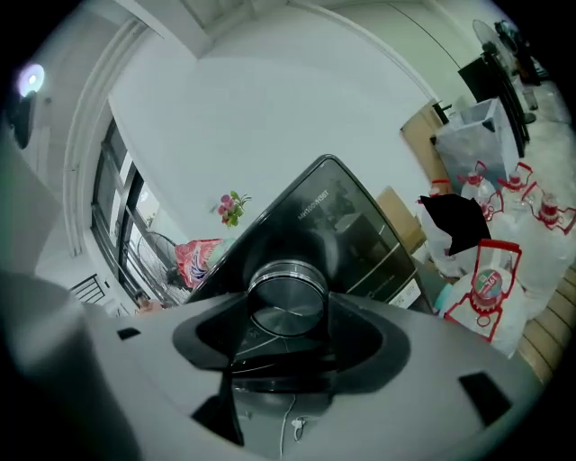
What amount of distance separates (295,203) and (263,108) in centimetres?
101.9

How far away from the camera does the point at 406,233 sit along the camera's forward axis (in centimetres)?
77.3

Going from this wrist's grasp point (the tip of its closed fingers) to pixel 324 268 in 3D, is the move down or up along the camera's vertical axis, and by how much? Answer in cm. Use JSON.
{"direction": "up", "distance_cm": 2.1}

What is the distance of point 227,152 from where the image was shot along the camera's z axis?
82.4cm

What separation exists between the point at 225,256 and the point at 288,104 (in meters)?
1.03

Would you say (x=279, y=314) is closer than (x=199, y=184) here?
Yes

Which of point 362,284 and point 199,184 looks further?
point 199,184

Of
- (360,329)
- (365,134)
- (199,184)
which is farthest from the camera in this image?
(199,184)

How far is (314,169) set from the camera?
0.09m

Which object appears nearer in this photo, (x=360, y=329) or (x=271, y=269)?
(x=360, y=329)

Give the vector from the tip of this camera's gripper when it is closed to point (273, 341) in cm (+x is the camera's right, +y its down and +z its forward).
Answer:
(-0.8, 6.9, 1.4)

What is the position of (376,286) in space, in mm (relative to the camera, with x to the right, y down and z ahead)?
(79, 52, 102)

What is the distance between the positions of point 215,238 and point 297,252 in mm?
1046

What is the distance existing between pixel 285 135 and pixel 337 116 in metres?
0.37

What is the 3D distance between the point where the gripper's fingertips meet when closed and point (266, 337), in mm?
65

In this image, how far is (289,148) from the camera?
2.604 feet

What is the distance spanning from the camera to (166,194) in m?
0.94

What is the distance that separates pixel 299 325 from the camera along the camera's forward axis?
9.0 centimetres

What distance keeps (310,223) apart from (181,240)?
133.0 cm

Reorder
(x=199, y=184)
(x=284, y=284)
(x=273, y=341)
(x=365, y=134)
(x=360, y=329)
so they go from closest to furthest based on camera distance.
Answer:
(x=360, y=329)
(x=284, y=284)
(x=273, y=341)
(x=365, y=134)
(x=199, y=184)

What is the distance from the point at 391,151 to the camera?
733 mm

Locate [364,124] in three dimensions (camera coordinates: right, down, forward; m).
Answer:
(0.512, -0.690, 0.707)

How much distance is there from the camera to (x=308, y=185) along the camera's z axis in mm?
95

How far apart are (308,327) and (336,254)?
60 mm

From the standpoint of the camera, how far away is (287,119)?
2.440ft

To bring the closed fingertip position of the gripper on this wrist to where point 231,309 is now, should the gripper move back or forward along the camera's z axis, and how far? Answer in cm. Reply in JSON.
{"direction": "back", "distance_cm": 4.0}

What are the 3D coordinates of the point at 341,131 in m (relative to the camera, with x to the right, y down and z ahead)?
(0.351, -0.621, 0.739)
